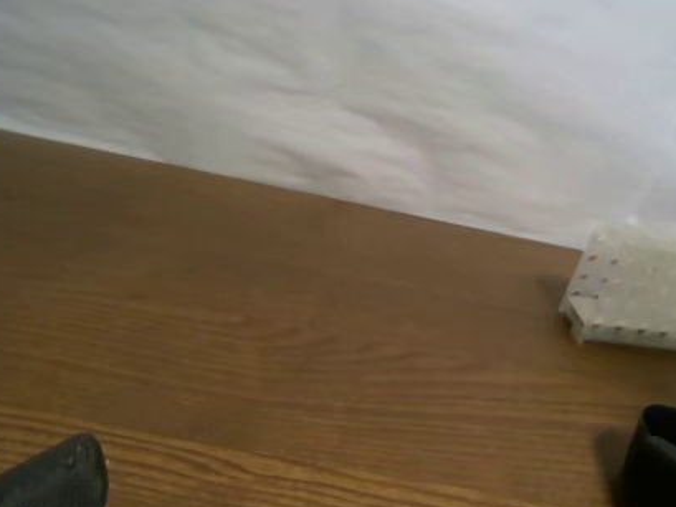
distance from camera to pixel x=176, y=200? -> 0.567 metres
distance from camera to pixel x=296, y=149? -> 0.619 metres
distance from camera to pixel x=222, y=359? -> 0.371 metres
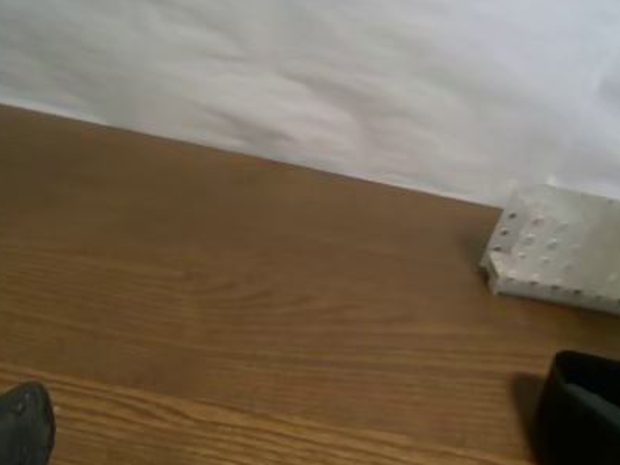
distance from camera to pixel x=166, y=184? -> 0.528 metres
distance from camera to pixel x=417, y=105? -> 0.592 metres
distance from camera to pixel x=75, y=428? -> 0.274 metres
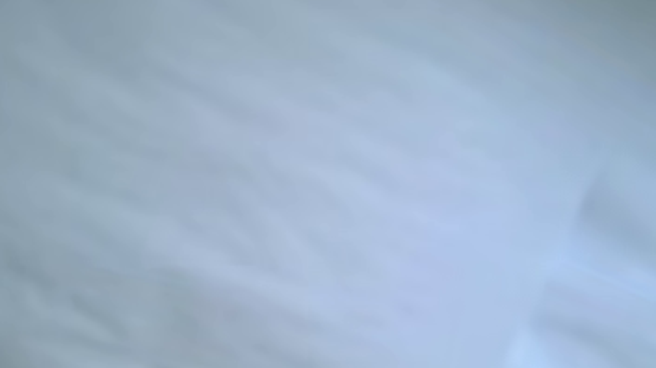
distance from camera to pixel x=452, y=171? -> 0.630 metres
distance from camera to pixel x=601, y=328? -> 0.660 metres
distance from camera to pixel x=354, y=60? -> 0.612 metres
